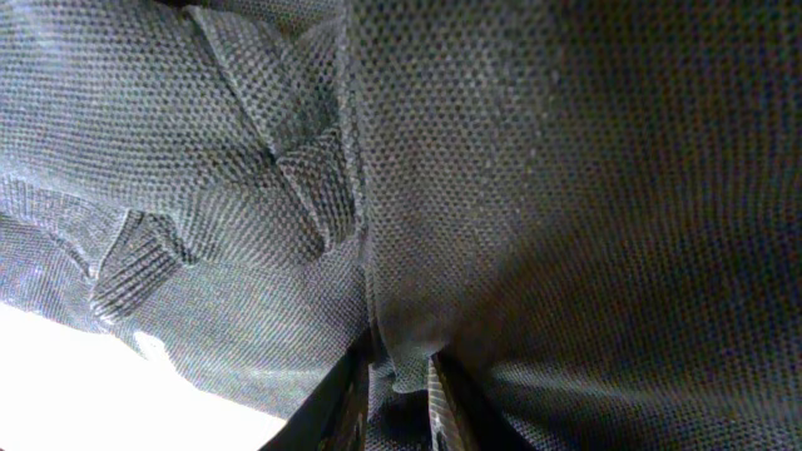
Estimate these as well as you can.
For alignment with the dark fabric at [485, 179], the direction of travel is right.
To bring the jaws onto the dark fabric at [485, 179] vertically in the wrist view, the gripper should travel 0.049 metres up.
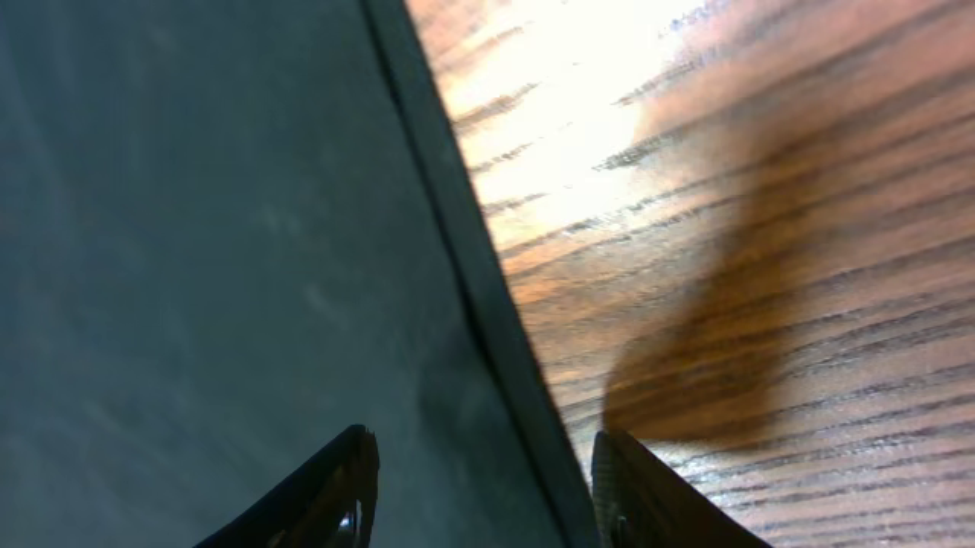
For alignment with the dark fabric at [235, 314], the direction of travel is left.
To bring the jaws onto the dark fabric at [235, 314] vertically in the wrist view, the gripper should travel 0.010 metres up.
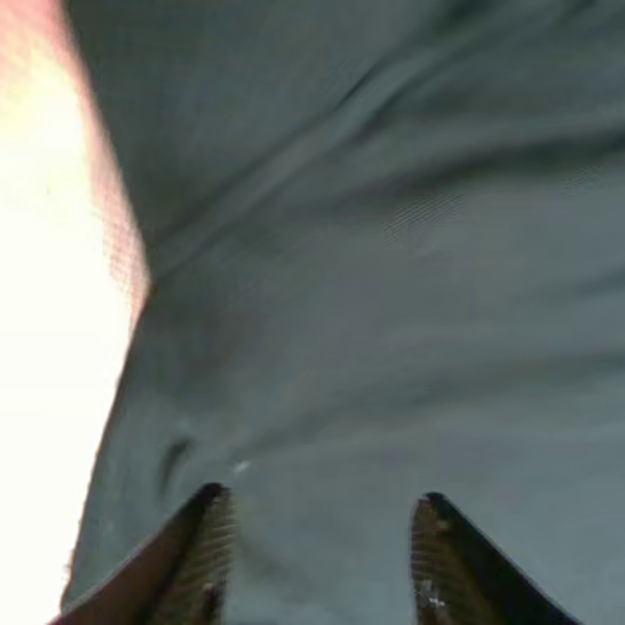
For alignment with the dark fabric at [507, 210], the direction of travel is right.
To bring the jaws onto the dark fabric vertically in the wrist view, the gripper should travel 0.021 metres up.
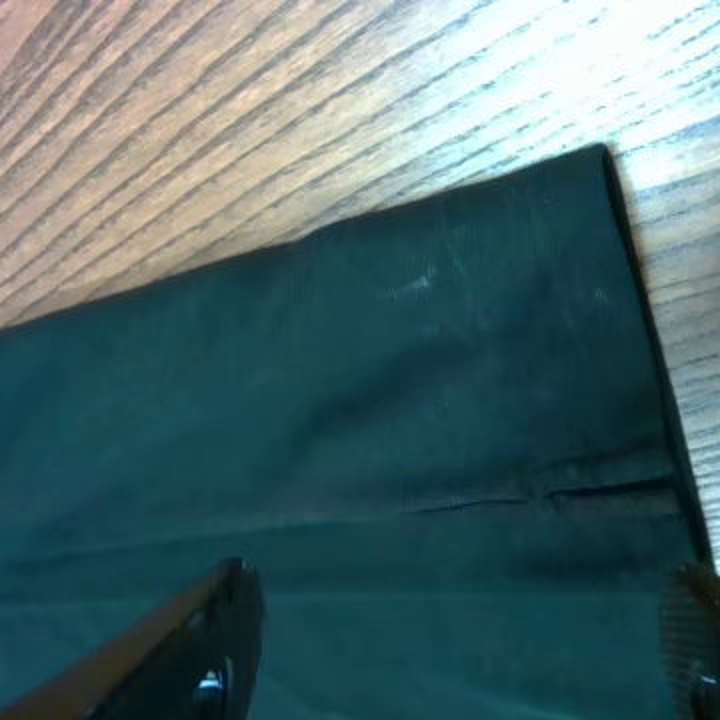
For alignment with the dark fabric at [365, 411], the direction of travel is left.
